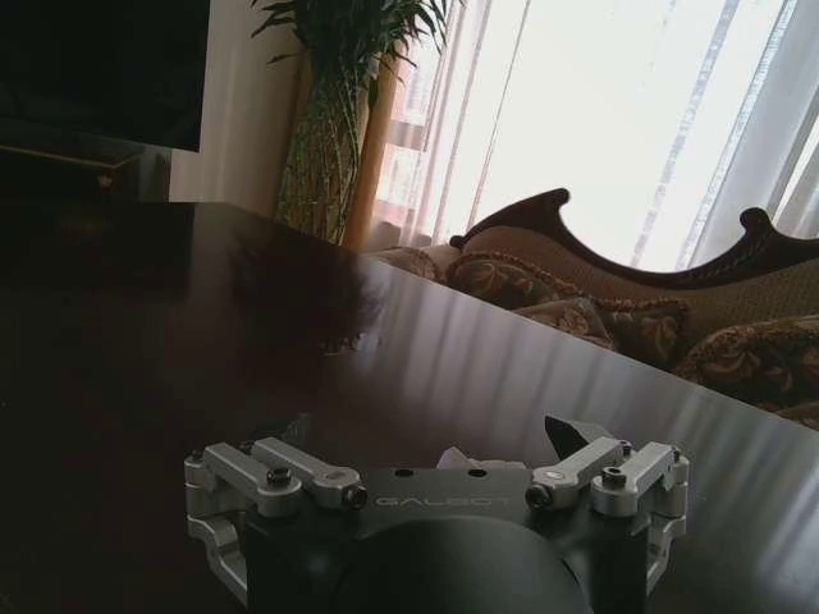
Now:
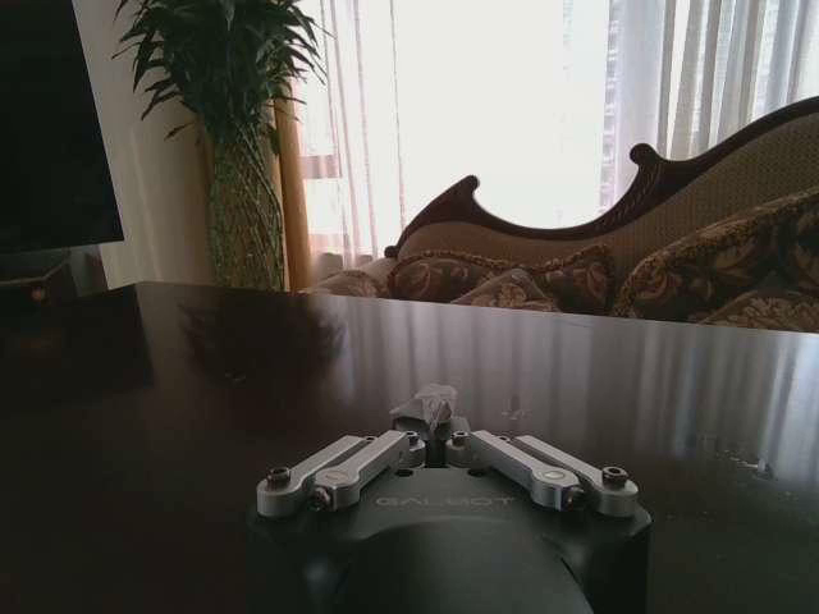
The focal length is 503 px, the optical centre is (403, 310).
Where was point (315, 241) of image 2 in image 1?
[379, 206]
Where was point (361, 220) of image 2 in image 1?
[431, 200]
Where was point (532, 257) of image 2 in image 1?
[604, 291]
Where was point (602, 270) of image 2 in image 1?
[674, 327]
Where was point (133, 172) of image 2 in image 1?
[225, 87]
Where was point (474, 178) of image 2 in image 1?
[566, 192]
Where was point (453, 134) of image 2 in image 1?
[552, 141]
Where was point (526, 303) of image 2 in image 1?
[586, 337]
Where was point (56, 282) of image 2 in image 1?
[122, 173]
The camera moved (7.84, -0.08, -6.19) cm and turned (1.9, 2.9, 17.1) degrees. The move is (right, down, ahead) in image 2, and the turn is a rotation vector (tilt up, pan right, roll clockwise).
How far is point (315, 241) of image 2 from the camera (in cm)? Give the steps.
Same point in image 1: (379, 206)
Lens distortion: small
With the camera's turn undone = (379, 206) rotated by (-1.9, -2.9, -17.1) degrees = (327, 238)
Parallax in x = 327 - 315 = 12 px
Pixels from centre = 327 - 403 = -76 px
Depth = (focal length * move right - pixels from centre * move ahead) / parallax = (503 * 7.84 - (-76) * (-6.19)) / 12 = (3943.52 - 470.44) / 12 = 3473.08 / 12 = 289.4 cm
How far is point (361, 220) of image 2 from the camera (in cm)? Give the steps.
Same point in image 1: (431, 200)
Lens distortion: small
With the camera's turn undone = (431, 200) rotated by (-1.9, -2.9, -17.1) degrees = (375, 218)
Parallax in x = 375 - 361 = 14 px
Pixels from centre = 375 - 403 = -28 px
Depth = (focal length * move right - pixels from centre * move ahead) / parallax = (503 * 7.84 - (-28) * (-6.19)) / 14 = (3943.52 - 173.32) / 14 = 3770.2 / 14 = 269.3 cm
